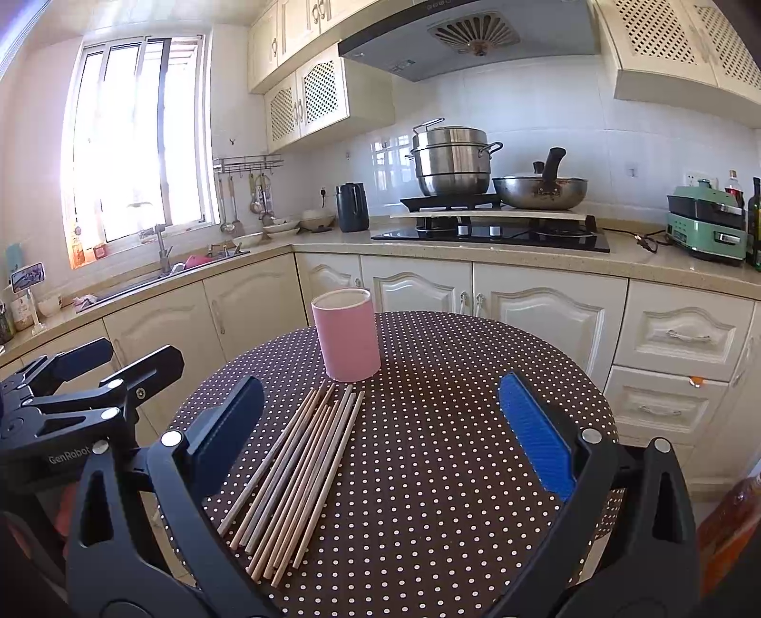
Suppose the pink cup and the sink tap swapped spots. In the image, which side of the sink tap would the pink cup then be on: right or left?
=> left
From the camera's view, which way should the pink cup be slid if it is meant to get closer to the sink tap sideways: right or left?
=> left
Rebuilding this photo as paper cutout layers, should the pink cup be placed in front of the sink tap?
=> yes
